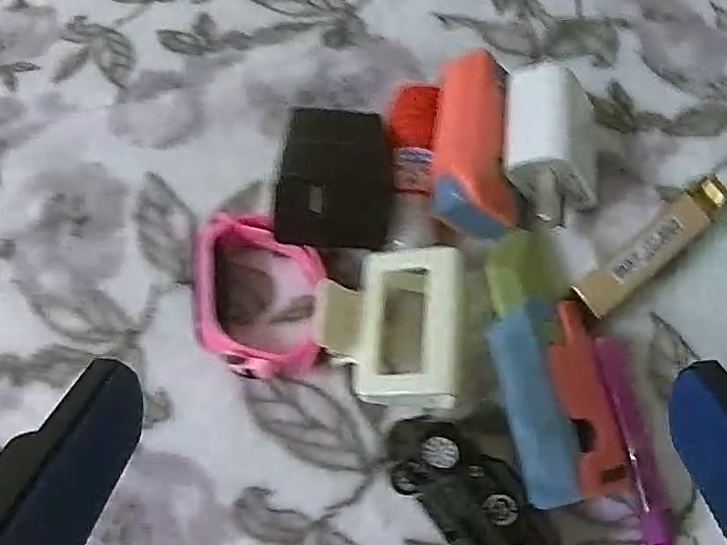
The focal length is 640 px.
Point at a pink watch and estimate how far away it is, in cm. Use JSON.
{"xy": [250, 232], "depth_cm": 24.1}
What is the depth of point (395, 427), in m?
0.200
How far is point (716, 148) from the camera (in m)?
0.270
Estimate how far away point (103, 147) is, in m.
0.273
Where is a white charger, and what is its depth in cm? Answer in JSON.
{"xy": [552, 119], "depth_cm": 23.0}
